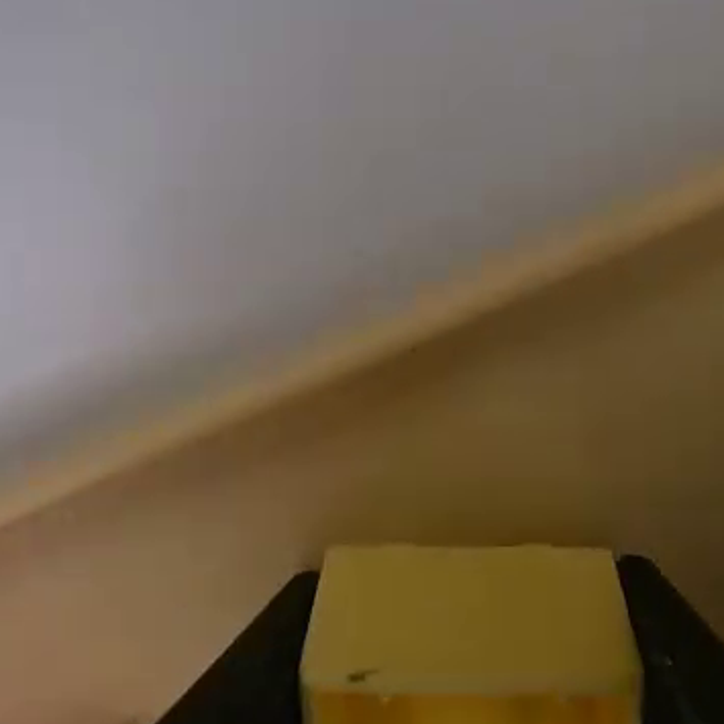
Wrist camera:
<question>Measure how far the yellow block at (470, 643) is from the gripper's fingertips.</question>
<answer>0.7 inches</answer>
